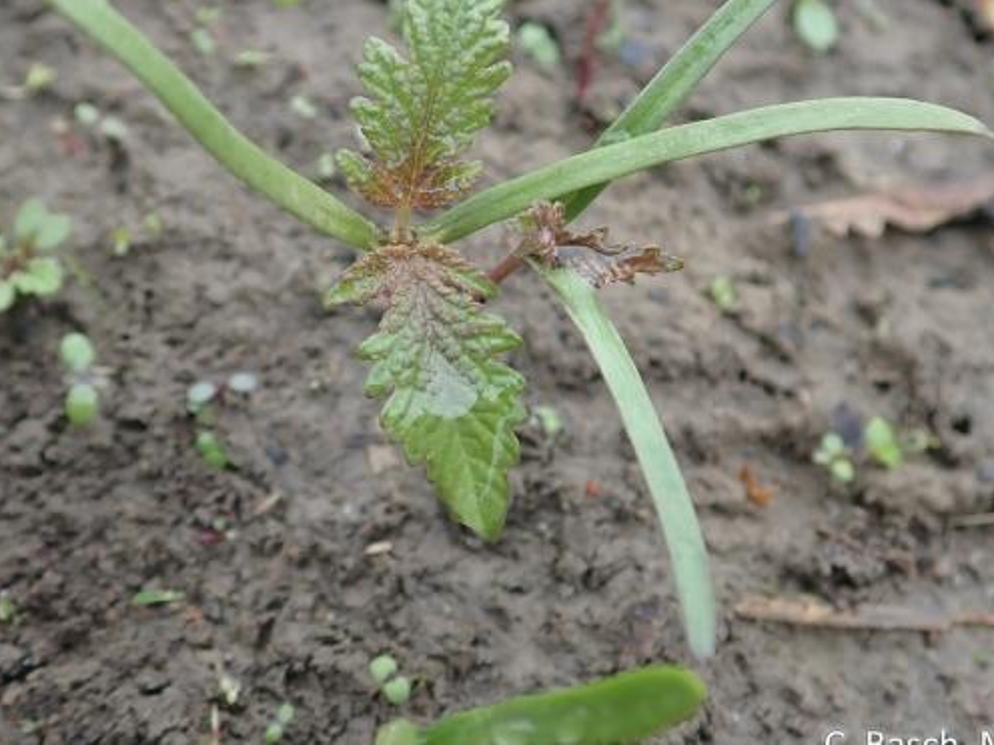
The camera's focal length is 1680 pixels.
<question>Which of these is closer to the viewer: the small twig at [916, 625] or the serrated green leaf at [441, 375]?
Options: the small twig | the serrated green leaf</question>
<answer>the serrated green leaf</answer>
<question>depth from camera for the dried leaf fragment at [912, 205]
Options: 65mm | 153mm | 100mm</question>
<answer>153mm</answer>
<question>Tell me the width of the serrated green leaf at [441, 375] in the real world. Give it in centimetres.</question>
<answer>1.0cm.</answer>
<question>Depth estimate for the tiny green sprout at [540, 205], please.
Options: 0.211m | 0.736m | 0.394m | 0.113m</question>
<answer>0.113m</answer>
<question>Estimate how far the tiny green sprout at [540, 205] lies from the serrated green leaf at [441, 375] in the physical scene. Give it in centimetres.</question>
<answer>1.4cm.</answer>
